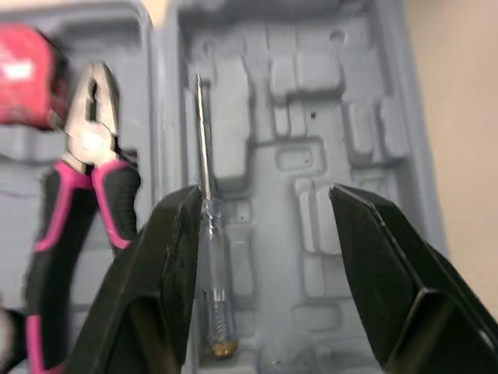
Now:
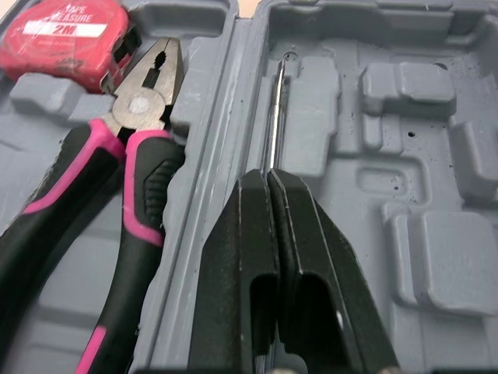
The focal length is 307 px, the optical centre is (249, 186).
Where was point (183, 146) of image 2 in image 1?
[136, 167]
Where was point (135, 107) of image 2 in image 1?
[87, 143]
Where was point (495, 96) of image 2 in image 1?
[380, 65]
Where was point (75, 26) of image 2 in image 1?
[1, 69]
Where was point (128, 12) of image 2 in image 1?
[48, 39]
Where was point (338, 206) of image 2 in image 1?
[263, 187]
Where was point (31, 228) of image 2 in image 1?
[47, 260]
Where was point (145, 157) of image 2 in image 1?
[110, 189]
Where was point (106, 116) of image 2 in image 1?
[67, 156]
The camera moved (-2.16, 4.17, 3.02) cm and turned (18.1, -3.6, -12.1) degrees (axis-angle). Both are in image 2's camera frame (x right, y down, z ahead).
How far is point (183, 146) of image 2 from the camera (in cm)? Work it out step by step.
Match in image 1: (136, 167)
Lens distortion: small
Corrected for the turn = (136, 167) rotated by (-18.1, 3.6, 12.1) degrees = (152, 243)
Shift in y = 243 - 146 = 97 px
Pixels from centre = 243 - 186 = 57 px
Depth = (focal length × move down - pixels from centre × move ahead) / shift = (307 × 4.17 - 57 × 3.02) / 97 = (1280.19 - 172.14) / 97 = 1108.05 / 97 = 11.4 cm
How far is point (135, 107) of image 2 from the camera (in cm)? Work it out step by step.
Match in image 1: (87, 143)
Lens distortion: small
Corrected for the turn = (87, 143) rotated by (-18.1, 3.6, 12.1) degrees = (114, 210)
Shift in y = 210 - 107 = 103 px
Pixels from centre = 210 - 186 = 24 px
Depth = (focal length × move down - pixels from centre × move ahead) / shift = (307 × 4.17 - 24 × 3.02) / 103 = (1280.19 - 72.48) / 103 = 1207.71 / 103 = 11.7 cm
